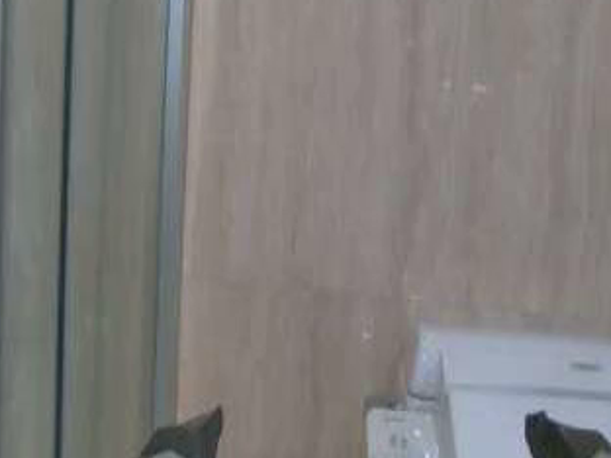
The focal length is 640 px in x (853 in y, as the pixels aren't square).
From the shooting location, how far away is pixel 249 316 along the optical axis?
3.433 ft

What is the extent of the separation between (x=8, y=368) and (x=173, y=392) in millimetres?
441

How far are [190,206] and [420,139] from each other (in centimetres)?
37.7

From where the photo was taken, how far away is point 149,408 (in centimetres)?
103.4

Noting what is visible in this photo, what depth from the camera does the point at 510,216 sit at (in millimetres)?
1017

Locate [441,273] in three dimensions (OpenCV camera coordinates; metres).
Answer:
(0.225, 0.055, 1.030)

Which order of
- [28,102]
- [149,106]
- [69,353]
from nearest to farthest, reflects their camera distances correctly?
[28,102] → [69,353] → [149,106]

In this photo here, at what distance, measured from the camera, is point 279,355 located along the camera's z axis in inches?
41.31

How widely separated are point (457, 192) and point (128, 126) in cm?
51.1

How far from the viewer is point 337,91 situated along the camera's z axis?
101.1cm

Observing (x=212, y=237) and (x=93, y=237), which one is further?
(x=212, y=237)

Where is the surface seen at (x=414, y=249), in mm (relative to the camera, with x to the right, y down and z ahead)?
(179, 26, 1028)

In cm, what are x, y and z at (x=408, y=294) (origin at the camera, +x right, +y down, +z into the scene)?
(17.1, 8.2, 103.4)

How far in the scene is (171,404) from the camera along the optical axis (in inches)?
41.65

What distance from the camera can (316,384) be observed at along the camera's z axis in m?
1.049

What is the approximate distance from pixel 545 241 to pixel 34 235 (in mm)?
759

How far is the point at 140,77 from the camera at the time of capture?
3.157 ft

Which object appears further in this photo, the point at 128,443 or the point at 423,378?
the point at 128,443

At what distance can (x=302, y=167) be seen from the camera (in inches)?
40.29

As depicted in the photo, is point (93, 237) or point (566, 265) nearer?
point (93, 237)

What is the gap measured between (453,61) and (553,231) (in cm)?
26.7

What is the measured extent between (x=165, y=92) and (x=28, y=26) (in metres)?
0.375

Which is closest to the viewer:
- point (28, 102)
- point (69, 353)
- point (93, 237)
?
point (28, 102)
